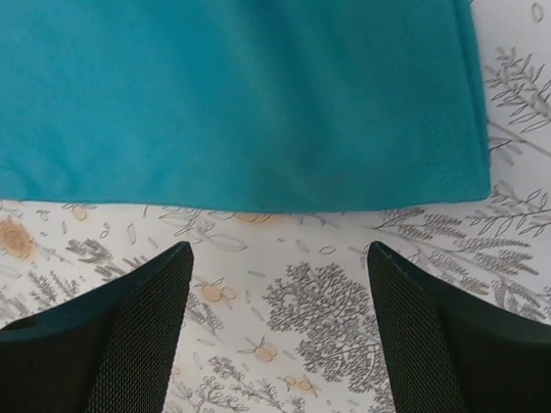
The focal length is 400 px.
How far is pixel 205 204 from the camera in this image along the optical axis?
203 mm

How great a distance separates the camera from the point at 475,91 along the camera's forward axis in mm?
145

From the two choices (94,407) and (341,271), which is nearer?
(94,407)

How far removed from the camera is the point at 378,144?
0.163 m

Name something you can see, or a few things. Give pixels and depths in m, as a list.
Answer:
- teal hem [211,71]: 0.172 m

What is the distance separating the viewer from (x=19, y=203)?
24.5cm

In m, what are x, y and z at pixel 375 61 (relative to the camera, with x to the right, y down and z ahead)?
(0.038, -0.055, 0.151)

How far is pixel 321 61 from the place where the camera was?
0.514 ft

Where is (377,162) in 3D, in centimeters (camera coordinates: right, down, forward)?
(4.3, -1.9, 16.6)

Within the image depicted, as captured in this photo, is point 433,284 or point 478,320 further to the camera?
point 433,284

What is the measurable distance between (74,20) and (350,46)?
0.127 metres

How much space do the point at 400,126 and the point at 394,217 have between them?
41 mm

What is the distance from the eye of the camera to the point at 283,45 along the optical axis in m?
0.158

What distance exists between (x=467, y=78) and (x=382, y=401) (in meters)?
0.174

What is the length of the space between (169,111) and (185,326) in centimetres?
13.1

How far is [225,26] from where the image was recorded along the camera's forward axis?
0.162 m

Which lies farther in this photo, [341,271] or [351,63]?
[341,271]

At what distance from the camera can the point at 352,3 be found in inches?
5.71
